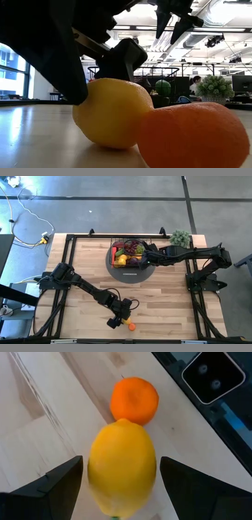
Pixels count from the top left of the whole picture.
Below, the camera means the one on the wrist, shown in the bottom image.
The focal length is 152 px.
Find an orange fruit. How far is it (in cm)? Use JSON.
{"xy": [134, 400], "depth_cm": 12.0}
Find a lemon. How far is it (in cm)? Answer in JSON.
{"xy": [121, 466], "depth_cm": 9.2}
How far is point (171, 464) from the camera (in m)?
0.091
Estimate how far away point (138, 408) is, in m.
0.120
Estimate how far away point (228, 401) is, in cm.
13.9
